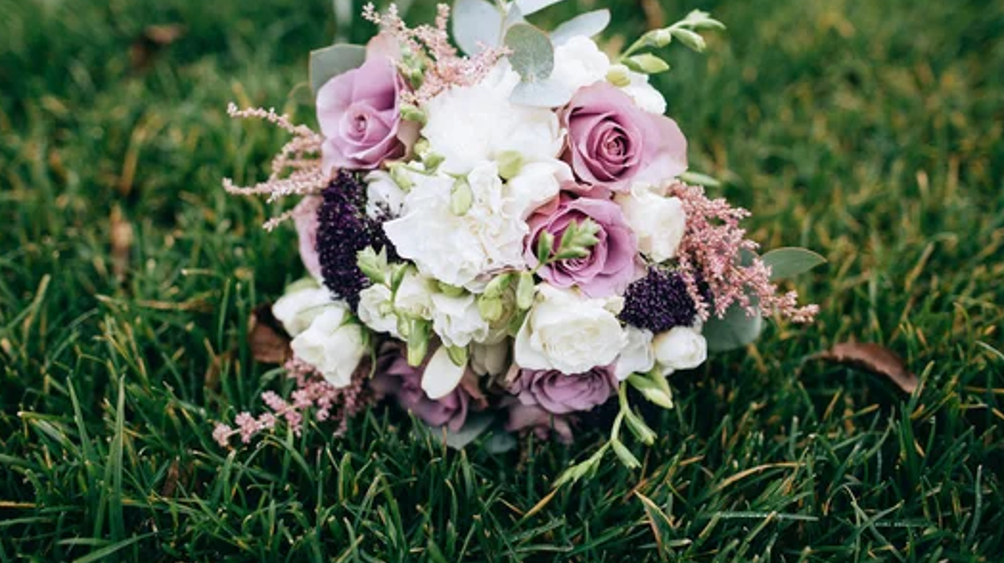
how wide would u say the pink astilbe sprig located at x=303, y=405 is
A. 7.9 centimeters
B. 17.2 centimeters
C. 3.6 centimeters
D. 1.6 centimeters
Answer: C.
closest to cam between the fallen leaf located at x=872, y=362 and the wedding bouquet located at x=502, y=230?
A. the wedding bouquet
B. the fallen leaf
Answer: A.
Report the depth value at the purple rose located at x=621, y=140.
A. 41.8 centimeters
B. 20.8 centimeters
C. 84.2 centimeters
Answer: A.
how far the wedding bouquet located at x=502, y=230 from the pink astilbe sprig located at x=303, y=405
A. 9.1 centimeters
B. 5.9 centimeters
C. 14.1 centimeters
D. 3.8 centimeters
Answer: C.
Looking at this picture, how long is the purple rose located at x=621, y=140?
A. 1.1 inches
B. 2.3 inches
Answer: B.
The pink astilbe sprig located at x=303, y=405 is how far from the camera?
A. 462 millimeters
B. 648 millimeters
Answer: A.
